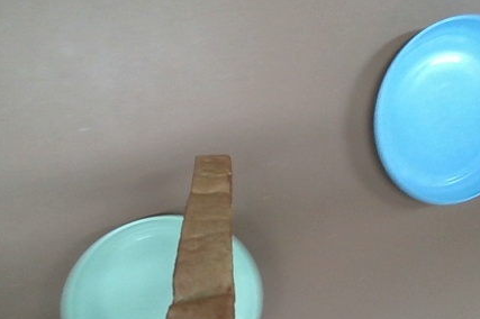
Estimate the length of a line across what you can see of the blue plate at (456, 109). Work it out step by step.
Physical size ≈ 20.1 cm
Opposite edges: (456, 16), (456, 203)
Size in pixels = 203 − 16 = 187 px
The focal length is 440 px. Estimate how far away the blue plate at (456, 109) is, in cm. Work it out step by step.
Depth = focal length × physical size / size in pixels = 440 × 20.1 / 187 = 47.3 cm
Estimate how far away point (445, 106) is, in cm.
48.2
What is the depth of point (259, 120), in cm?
44.8
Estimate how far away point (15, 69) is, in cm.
38.9
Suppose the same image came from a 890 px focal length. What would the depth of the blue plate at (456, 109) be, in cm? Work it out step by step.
Depth = focal length × physical size / size in pixels = 890 × 20.1 / 187 = 95.7 cm
